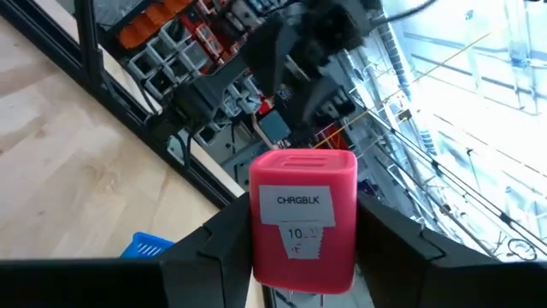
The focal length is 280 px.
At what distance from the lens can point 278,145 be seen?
2271 millimetres

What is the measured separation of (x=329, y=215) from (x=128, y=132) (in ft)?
1.637

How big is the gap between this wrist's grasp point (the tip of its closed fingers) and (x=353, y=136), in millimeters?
4979

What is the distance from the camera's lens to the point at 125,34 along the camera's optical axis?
6.790 ft

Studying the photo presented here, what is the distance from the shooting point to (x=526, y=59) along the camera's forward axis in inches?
104.45

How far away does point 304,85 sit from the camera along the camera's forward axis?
0.287 m

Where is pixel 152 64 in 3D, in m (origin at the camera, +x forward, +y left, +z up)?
(2.020, 0.896, 0.666)

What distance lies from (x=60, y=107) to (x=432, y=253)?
0.479 m

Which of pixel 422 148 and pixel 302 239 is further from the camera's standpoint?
pixel 422 148

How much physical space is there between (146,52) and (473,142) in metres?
4.291

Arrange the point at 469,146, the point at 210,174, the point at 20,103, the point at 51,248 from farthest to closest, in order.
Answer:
the point at 469,146, the point at 210,174, the point at 20,103, the point at 51,248

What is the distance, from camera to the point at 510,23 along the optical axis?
102.13 inches

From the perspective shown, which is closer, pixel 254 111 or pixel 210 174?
pixel 210 174

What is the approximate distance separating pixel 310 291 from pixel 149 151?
49.7cm

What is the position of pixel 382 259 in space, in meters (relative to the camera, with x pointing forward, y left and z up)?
(0.076, -0.030, -0.029)

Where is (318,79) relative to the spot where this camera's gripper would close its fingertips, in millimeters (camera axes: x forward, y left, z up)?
(178, -35, 98)

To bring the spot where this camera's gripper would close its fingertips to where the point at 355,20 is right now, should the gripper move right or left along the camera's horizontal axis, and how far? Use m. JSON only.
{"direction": "right", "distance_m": 0.071}

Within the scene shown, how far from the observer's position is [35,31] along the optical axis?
0.414m

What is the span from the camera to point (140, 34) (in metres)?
2.065

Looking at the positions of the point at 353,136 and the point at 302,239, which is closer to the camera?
the point at 302,239

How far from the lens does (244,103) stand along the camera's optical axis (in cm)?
205.9

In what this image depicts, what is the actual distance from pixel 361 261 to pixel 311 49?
0.251 metres

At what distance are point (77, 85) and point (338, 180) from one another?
0.512 m

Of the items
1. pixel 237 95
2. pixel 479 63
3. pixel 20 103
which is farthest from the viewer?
pixel 479 63

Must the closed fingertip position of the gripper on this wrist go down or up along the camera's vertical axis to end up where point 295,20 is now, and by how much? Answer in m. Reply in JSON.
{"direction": "up", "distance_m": 0.151}

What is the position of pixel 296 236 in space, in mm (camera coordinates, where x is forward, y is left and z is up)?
(84, -7, -25)

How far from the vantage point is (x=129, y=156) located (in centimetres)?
45.7
